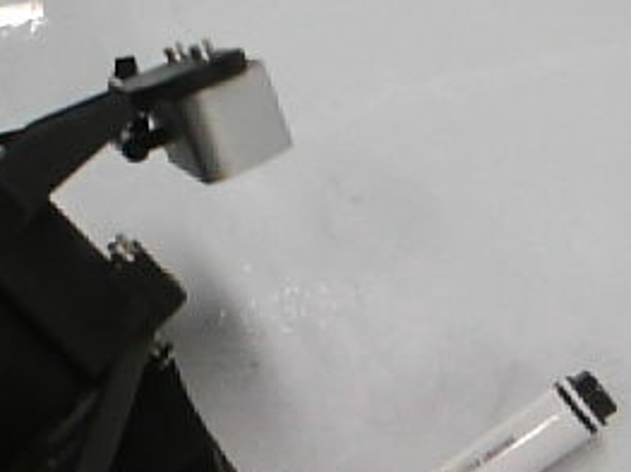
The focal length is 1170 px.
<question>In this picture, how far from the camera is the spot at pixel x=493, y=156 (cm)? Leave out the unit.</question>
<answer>37.3</answer>
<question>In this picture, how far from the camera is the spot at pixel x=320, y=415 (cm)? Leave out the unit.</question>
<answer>35.7</answer>
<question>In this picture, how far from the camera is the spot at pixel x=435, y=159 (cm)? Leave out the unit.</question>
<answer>38.3</answer>
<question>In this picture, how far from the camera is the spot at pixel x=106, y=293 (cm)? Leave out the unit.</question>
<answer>25.5</answer>
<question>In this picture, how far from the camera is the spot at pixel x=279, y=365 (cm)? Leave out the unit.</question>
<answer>37.2</answer>
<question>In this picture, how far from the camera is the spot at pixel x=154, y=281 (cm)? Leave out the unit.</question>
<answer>27.5</answer>
